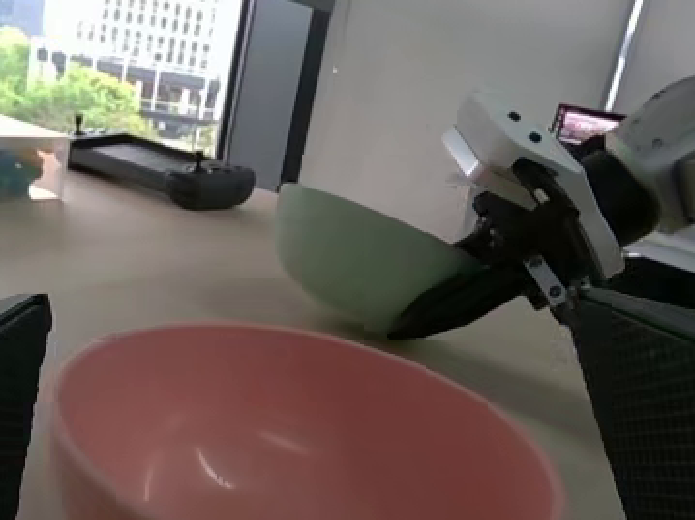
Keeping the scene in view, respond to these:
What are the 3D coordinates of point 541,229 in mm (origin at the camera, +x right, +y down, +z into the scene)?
(90, -15, 373)

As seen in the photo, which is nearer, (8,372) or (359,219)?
(8,372)

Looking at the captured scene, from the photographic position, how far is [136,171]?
2.203 feet

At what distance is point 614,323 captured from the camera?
96 millimetres

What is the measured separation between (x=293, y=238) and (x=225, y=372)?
159mm

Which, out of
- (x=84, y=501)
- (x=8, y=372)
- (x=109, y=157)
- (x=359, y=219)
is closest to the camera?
(x=8, y=372)

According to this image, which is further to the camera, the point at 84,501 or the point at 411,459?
the point at 411,459

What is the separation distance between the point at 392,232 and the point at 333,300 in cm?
5.1

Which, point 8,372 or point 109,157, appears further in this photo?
point 109,157

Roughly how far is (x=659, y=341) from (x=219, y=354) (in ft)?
0.624

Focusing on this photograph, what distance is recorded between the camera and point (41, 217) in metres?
0.534

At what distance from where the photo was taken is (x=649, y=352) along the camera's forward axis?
8.8cm

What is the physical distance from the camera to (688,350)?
0.268 ft

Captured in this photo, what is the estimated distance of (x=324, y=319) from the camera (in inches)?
16.47

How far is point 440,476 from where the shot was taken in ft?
0.780

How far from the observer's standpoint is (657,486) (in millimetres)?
87

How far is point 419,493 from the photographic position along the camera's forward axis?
23.9 cm

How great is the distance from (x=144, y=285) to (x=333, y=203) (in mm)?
124

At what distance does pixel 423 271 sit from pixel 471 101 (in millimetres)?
88

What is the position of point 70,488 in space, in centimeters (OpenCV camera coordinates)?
(-6.0, 5.0, 15.8)

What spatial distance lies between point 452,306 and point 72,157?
45.9cm

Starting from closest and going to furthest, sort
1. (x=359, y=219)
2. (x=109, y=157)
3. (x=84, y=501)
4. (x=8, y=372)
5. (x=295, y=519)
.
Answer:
(x=8, y=372)
(x=84, y=501)
(x=295, y=519)
(x=359, y=219)
(x=109, y=157)

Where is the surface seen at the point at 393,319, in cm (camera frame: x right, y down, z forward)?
(2.3, 3.2, 40.3)
